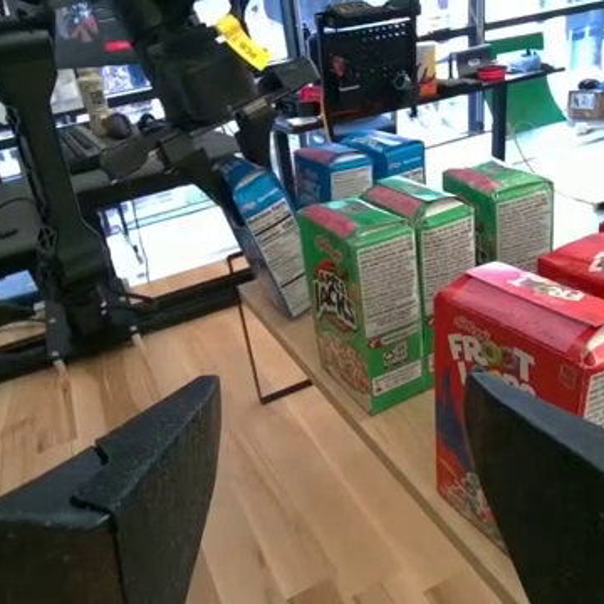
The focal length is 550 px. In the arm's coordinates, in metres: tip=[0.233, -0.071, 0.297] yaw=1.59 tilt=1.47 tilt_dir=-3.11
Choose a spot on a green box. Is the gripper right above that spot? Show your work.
Green box: pixel (359, 249)
Going straight down, the gripper lands: below the image
Error right in the image ≈ 0.018 m
Error up in the image ≈ 0.192 m
Image right, in the arm's axes = (cos(yaw), sin(yaw)) = (cos(1.59), sin(1.59)) = (-0.019, 1.000)
Image up, in the arm's axes = (-sin(yaw), cos(yaw)) = (-1.000, -0.019)
Move = error right × image right + error up × image up = 0.018 × (-0.019, 1.000) + 0.192 × (-1.000, -0.019) = (-0.192, 0.014) m
New position = tip + move = (0.233, -0.071) + (-0.192, 0.014) = (0.041, -0.057) m
Length of the move = √((-0.192)² + 0.014²) = 0.193 m
Lined up (within 0.02 m)? 0.193 ≥ 0.02, so no
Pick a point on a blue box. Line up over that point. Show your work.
Blue box: pixel (333, 166)
Going straight down, the gripper lands: below the image
Error right in the image ≈ 0.014 m
Error up in the image ≈ 0.346 m
Image right, in the arm's axes = (cos(yaw), sin(yaw)) = (cos(1.59), sin(1.59)) = (-0.019, 1.000)
Image up, in the arm's axes = (-sin(yaw), cos(yaw)) = (-1.000, -0.019)
Move = error right × image right + error up × image up = 0.014 × (-0.019, 1.000) + 0.346 × (-1.000, -0.019) = (-0.346, 0.007) m
New position = tip + move = (0.233, -0.071) + (-0.346, 0.007) = (-0.113, -0.064) m
Length of the move = √((-0.346)² + 0.007²) = 0.346 m
Lined up already (within 0.02 m)? 0.346 ≥ 0.02, so no
